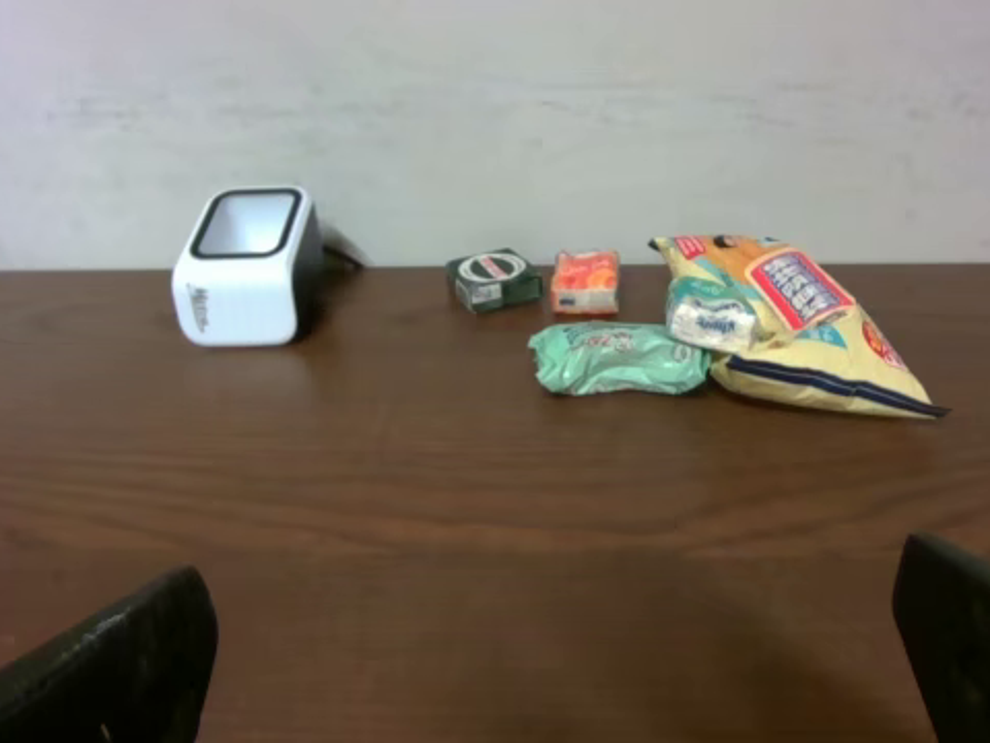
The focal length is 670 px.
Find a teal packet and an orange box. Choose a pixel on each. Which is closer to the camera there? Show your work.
Teal packet: at (599, 358), depth ≈ 41.4 cm
Orange box: at (586, 279), depth ≈ 50.3 cm
Compare the depths: 41.4 < 50.3
Answer: teal packet
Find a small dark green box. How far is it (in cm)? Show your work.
Pixel: (493, 279)
Edges: (454, 288), (535, 271)
Apparent size = √((535 − 454)² + (288 − 271)²) = 83 px
Real size ≈ 6.5 cm
Depth = focal length × real size ÷ apparent size = 670 × 6.5 ÷ 83 = 52.5 cm
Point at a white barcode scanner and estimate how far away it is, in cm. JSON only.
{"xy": [246, 271], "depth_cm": 46.6}
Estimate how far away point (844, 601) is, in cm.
29.1
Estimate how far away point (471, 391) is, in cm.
43.8
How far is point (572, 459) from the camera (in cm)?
37.8
